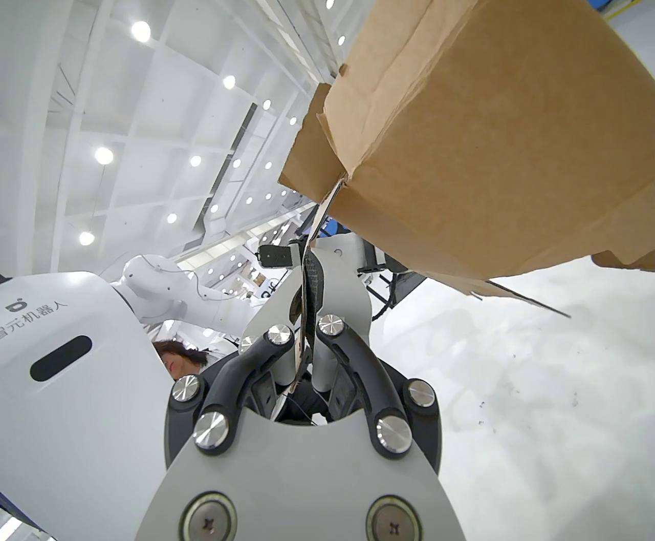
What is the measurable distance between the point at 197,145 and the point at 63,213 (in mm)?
1842

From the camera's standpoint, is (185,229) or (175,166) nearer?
(175,166)

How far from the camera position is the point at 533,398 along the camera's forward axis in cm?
21.8

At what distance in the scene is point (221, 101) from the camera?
11.334 feet

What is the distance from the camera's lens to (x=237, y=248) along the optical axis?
539.2 cm

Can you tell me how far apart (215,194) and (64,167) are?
2316 millimetres

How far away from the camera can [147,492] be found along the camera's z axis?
0.265 meters

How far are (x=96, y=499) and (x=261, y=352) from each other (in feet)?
1.150

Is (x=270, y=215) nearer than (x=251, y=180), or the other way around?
(x=251, y=180)

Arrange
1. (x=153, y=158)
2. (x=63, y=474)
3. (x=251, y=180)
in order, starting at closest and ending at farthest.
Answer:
1. (x=63, y=474)
2. (x=153, y=158)
3. (x=251, y=180)

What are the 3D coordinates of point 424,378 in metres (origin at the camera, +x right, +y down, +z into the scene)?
(0.166, 0.179, 0.369)

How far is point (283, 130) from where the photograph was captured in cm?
491.4

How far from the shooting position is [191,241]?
15.393 feet

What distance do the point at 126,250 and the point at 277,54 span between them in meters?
3.819

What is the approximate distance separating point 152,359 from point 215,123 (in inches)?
162.13

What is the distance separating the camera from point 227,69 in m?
3.260

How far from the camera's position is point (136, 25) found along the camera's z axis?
7.044 ft

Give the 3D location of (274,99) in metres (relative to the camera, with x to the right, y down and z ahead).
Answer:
(-0.755, -2.890, 4.278)

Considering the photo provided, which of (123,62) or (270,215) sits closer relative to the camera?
(123,62)

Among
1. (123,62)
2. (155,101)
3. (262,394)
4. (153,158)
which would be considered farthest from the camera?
(153,158)

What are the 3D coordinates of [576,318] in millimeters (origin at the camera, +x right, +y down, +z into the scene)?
(264, 57, 228)

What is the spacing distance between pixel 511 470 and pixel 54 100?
11.389 ft

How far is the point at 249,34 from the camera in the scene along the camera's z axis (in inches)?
124.25
